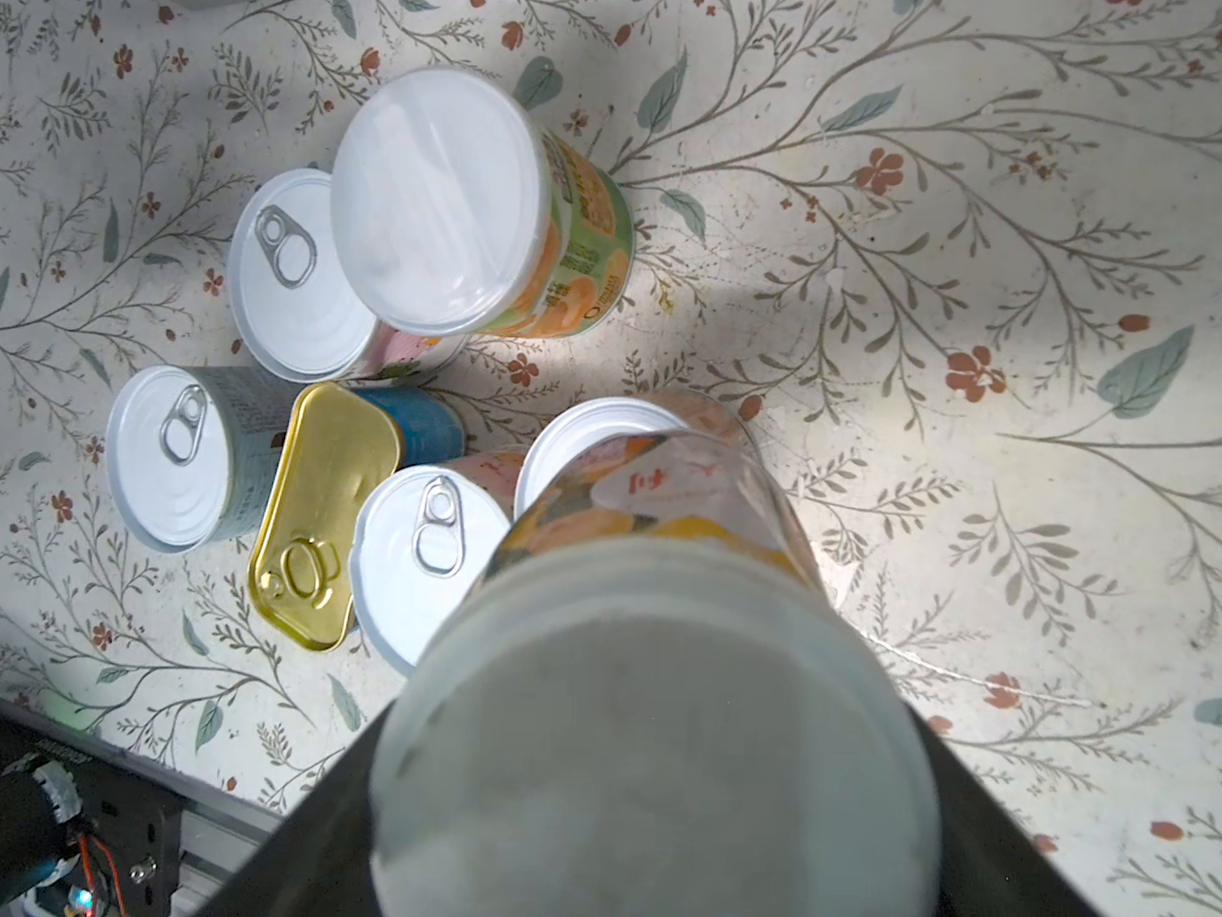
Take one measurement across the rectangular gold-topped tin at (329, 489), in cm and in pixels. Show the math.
Real span ≈ 10.1 cm
Edge pixels: (286, 633), (358, 396)
Span in pixels = √((358 - 286)² + (633 - 396)²) = 248 px
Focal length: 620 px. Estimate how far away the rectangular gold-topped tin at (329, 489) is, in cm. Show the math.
Distance from the camera = focal length × real span / span in pixels = 620 × 10.1 / 248 = 25.2 cm
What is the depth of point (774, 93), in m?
0.236
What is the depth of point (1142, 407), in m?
0.202
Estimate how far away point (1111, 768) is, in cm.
20.7
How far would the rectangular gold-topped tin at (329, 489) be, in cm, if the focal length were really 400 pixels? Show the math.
Distance from the camera = focal length × real span / span in pixels = 400 × 10.1 / 248 = 16.3 cm
